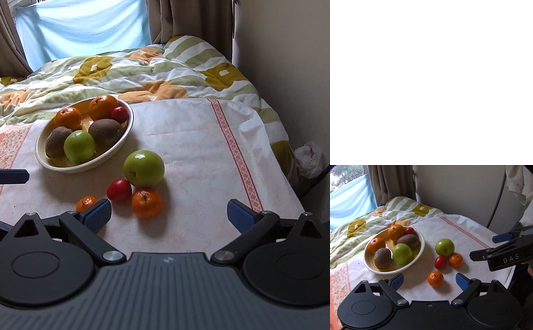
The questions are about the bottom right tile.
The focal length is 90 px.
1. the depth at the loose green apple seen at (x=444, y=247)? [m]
0.247
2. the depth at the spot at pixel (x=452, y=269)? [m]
0.248
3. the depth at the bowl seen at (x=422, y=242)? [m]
0.270
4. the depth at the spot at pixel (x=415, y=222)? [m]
0.738
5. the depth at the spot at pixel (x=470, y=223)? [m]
0.355
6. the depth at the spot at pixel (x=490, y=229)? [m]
0.716
